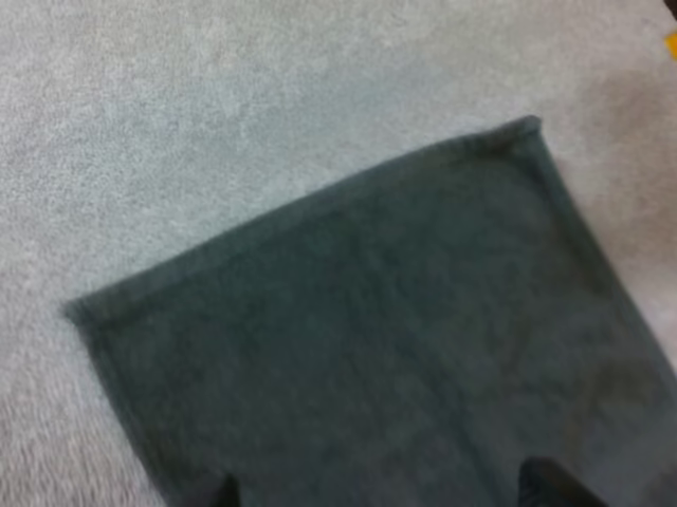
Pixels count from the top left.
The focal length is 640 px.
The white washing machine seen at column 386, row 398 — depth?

Not in view.

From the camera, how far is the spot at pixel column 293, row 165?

Roughly 382 mm.

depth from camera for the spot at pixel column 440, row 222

Roughly 404 mm.

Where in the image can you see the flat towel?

column 370, row 370

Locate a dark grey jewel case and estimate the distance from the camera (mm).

Not in this picture.

